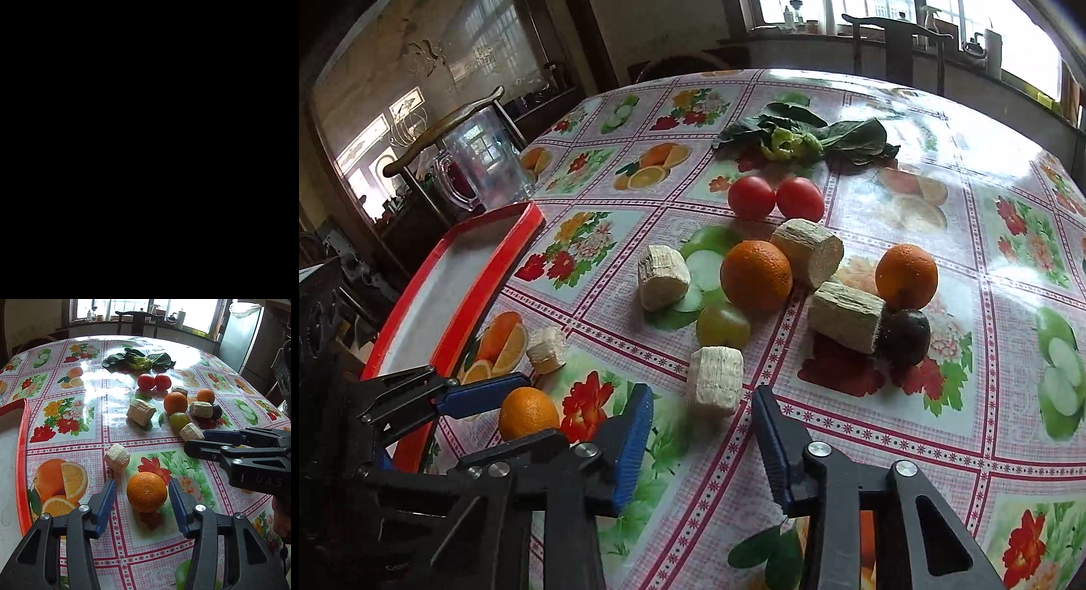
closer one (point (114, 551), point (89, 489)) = Point (114, 551)
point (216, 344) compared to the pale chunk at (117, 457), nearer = The pale chunk at (117, 457)
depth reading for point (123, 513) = 11.2 cm
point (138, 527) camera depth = 10.6 cm
